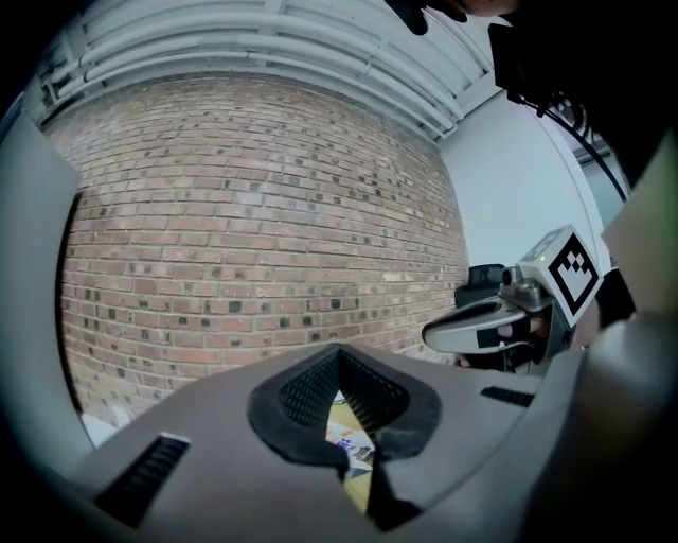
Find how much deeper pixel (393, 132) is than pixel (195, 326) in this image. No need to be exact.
It's 0.62 m farther away.
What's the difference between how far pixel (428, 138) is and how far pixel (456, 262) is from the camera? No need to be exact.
My estimate is 0.25 m.
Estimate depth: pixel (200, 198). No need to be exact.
About 0.48 m from the camera.
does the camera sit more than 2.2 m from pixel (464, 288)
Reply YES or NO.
NO.
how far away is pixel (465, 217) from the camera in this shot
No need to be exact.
It's roughly 1.24 m from the lens.
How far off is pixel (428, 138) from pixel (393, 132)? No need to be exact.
approx 0.70 m
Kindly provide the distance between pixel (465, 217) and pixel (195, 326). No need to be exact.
My estimate is 2.01 m.
